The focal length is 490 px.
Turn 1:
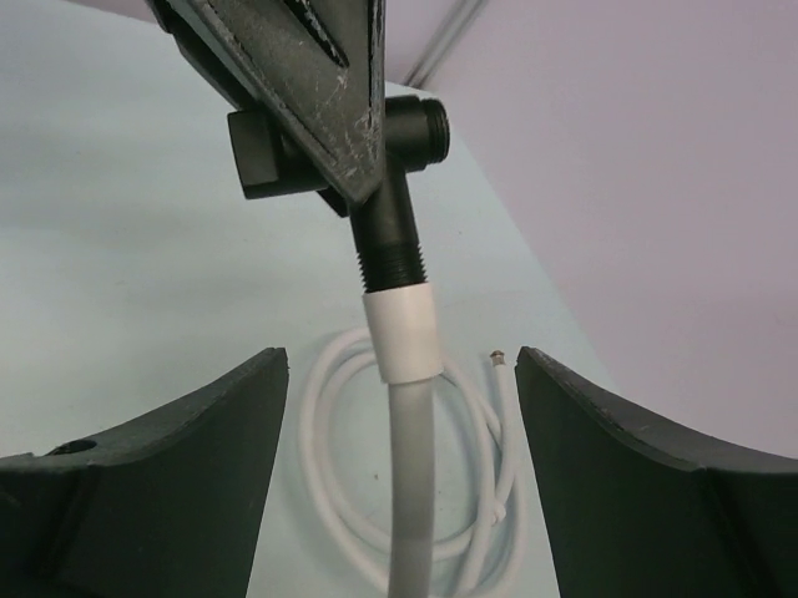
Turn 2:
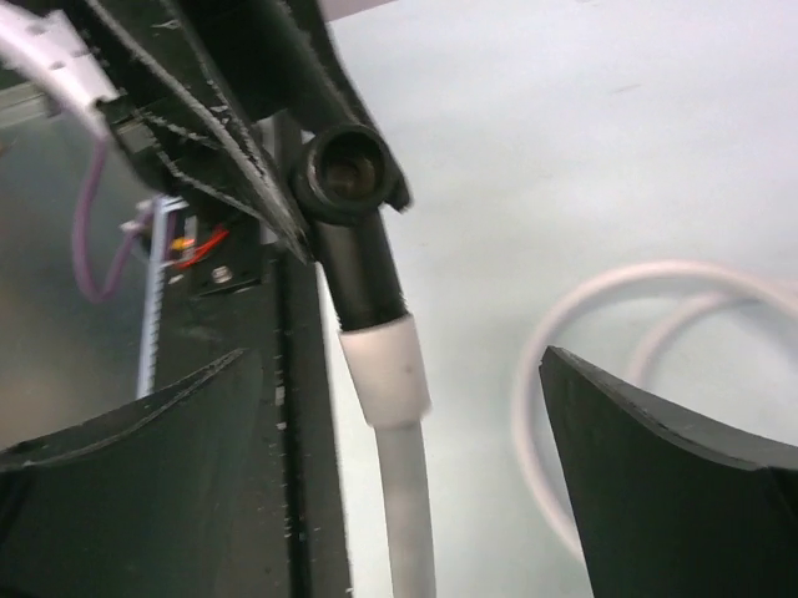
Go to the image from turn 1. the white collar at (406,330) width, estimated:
2.0 centimetres
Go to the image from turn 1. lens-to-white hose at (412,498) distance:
14.8 centimetres
